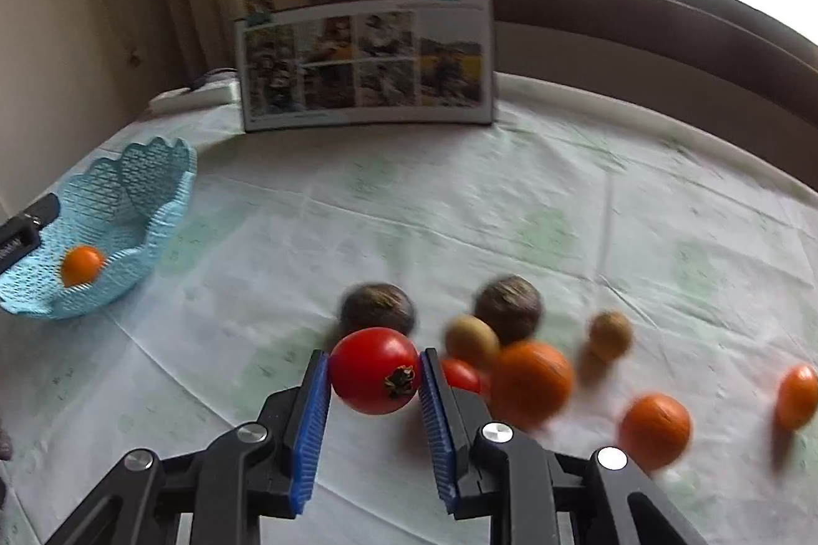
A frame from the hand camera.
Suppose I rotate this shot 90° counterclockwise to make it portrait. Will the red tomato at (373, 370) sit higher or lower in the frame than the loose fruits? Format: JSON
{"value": "lower"}

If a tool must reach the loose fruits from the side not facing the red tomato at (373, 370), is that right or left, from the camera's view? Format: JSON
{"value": "right"}

